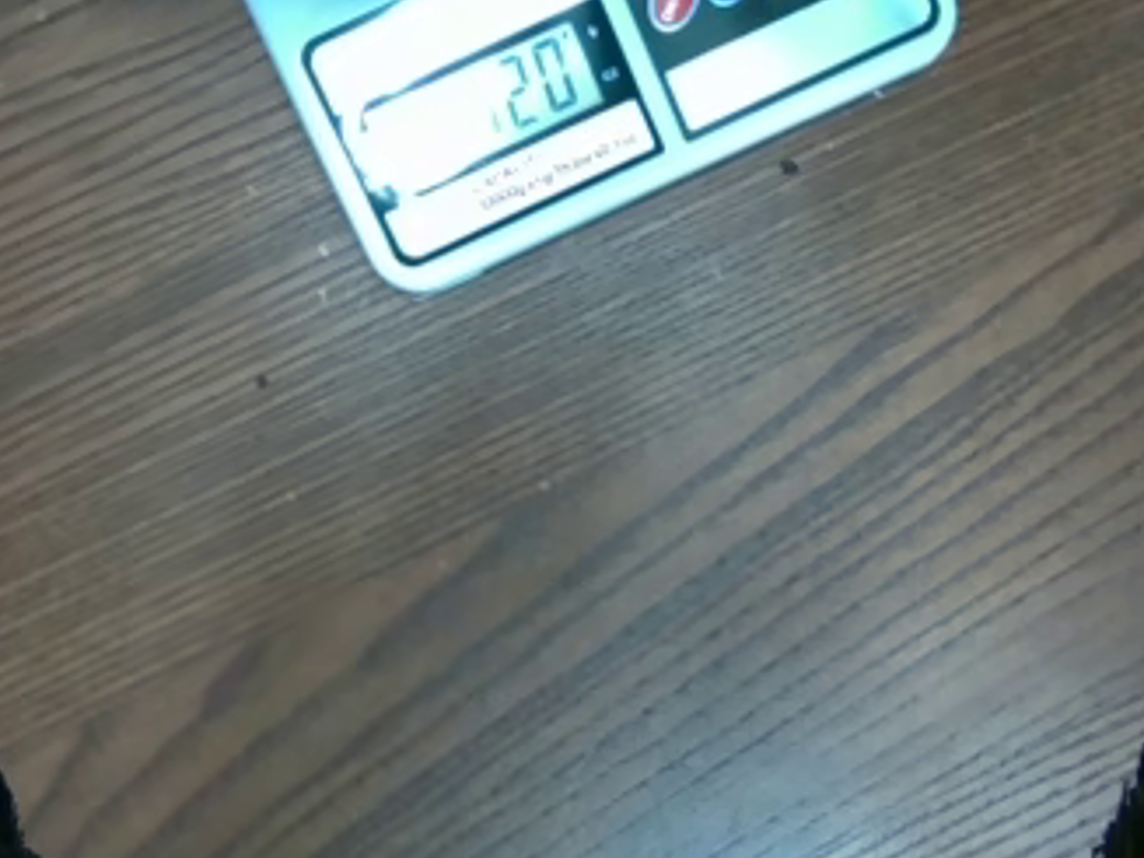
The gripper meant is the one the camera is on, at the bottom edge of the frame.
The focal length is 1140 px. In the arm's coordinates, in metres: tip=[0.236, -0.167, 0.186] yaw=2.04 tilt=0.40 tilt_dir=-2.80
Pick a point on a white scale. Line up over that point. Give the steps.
White scale: pixel (568, 5)
Going straight down, the gripper lands at: (538, 517)
Gap right in the image ~ 0.006 m
Gap up in the image ~ 0.122 m
Image right, in the arm's axes = (cos(yaw), sin(yaw)) = (cos(2.04), sin(2.04)) = (-0.452, 0.892)
Image up, in the arm's axes = (-sin(yaw), cos(yaw)) = (-0.892, -0.452)
Move = gap right * image right + gap up * image up = 0.006 * (-0.452, 0.892) + 0.122 * (-0.892, -0.452) = (-0.112, -0.050) m
Target = tip + move = (0.236, -0.167) + (-0.112, -0.050) = (0.124, -0.217) m
Length of the move = sqrt((-0.112)**2 + (-0.050)**2) = 0.123 m
Lined up to begin with (within 0.02 m)? 0.123 >= 0.02, so no
